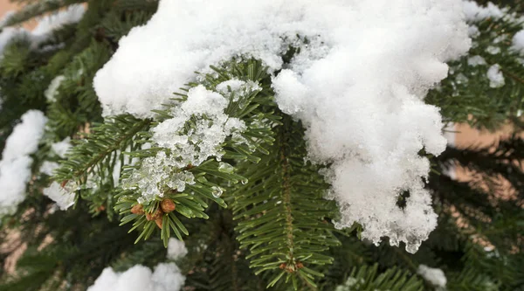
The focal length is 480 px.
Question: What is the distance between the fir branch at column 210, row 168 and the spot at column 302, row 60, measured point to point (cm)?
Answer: Approximately 11.0 cm

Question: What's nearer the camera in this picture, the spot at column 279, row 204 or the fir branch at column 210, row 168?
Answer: The fir branch at column 210, row 168

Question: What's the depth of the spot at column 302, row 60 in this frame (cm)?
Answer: Approximately 32.7 cm

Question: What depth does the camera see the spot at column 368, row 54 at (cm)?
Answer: Approximately 30.5 cm

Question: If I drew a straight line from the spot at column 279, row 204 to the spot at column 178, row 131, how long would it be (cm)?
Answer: Approximately 10.0 cm

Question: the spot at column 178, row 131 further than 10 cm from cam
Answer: Yes

